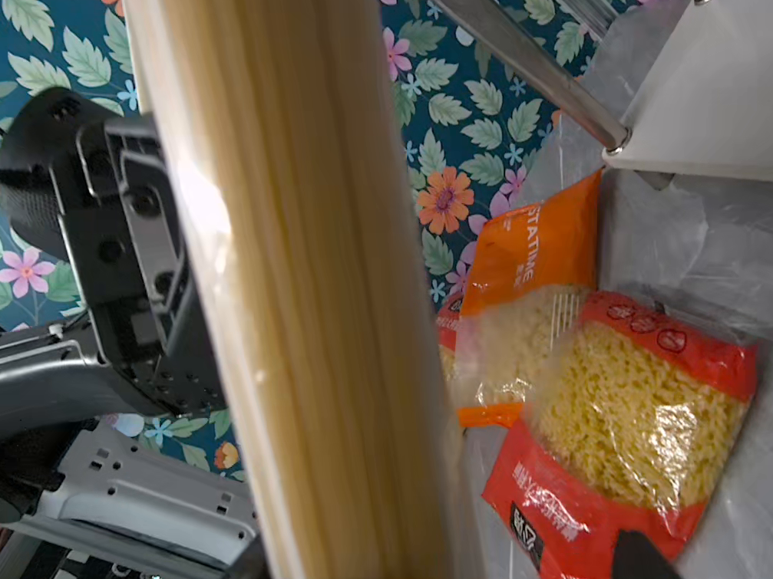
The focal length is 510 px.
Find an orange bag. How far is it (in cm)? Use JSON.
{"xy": [533, 271], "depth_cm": 55.1}
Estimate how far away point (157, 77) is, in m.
0.062
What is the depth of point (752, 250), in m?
0.393
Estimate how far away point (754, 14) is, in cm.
42.3
